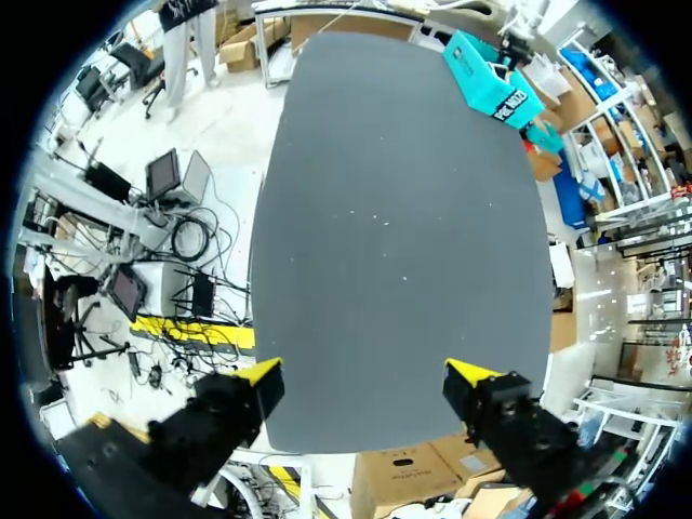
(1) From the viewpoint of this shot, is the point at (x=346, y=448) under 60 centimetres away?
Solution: Yes.
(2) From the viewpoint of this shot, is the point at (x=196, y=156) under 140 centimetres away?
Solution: Yes.
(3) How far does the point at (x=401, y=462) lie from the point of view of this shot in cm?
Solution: The camera is 87 centimetres from the point at (x=401, y=462).
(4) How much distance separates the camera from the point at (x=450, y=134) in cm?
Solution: I'd estimate 43 centimetres.
